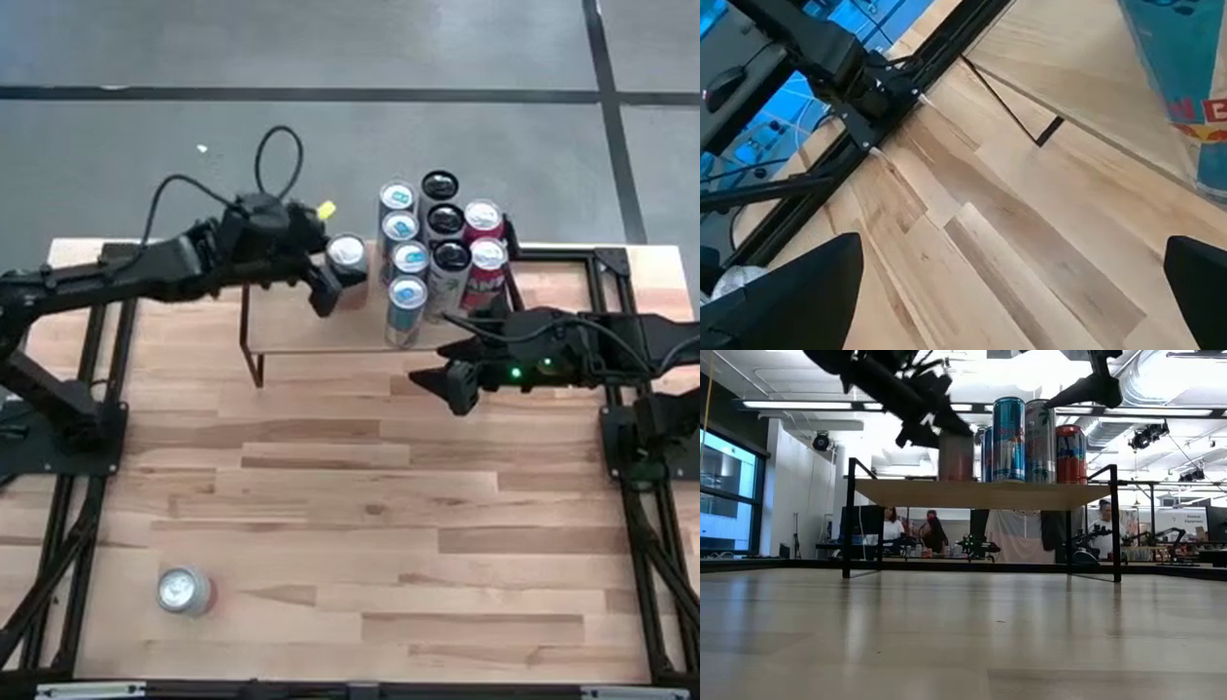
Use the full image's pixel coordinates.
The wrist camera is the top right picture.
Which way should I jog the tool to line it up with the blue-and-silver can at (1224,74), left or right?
Right.
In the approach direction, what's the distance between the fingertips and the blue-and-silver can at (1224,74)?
1.3 inches.
